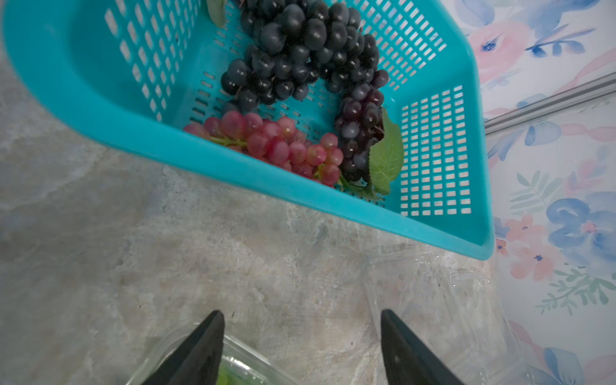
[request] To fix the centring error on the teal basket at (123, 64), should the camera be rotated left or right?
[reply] left
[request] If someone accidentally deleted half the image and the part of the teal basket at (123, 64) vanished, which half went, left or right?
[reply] left
